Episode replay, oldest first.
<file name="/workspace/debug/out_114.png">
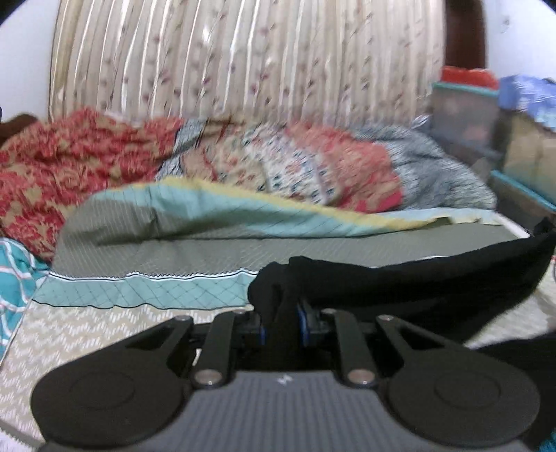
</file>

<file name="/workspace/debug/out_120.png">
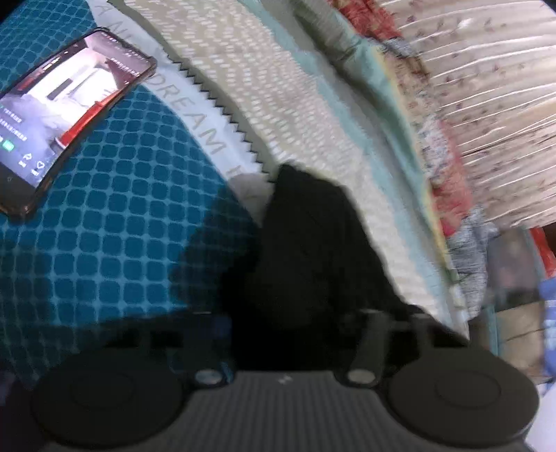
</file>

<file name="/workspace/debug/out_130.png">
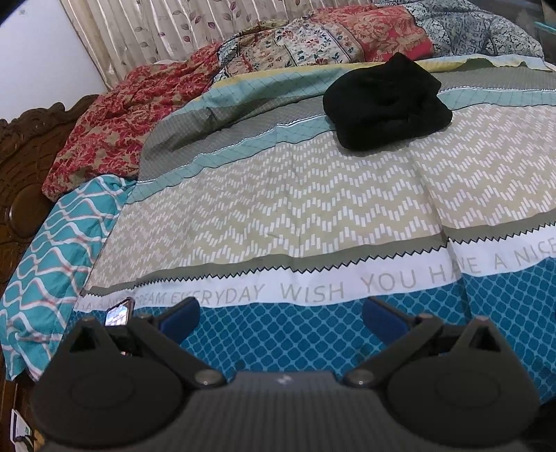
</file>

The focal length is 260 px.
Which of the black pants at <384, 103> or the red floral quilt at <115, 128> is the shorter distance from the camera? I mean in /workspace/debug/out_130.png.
The black pants is closer.
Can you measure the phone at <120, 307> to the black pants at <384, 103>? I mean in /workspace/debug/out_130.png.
The distance is about 53.6 cm.
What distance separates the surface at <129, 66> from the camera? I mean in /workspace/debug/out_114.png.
Around 79.1 cm.
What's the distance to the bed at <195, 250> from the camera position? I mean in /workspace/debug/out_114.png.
Roughly 53.2 cm.
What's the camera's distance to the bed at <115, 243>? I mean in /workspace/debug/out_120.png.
The depth is 10.2 cm.
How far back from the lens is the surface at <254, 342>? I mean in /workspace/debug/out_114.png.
Estimated at 9.7 cm.
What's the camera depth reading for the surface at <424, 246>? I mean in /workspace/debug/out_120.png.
Roughly 59.1 cm from the viewpoint.
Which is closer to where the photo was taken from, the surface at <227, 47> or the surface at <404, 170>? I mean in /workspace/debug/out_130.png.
Closer: the surface at <404, 170>
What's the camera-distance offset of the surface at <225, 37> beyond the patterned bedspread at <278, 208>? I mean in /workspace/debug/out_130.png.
Around 61.2 cm deeper.
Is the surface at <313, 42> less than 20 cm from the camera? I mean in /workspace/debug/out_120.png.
no
